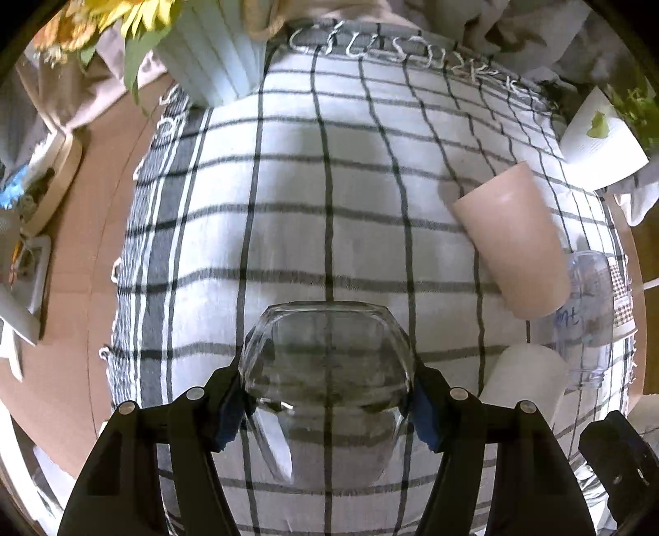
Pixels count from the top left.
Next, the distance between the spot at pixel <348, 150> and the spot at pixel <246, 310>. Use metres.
around 0.155 m
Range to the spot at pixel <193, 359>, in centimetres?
around 15.5 cm
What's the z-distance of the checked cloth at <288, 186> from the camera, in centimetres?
around 18.7 cm
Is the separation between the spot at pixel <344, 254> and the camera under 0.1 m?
no
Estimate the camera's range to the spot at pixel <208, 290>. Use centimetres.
around 16.5 cm
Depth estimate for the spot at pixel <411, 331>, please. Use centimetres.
around 16.7 cm
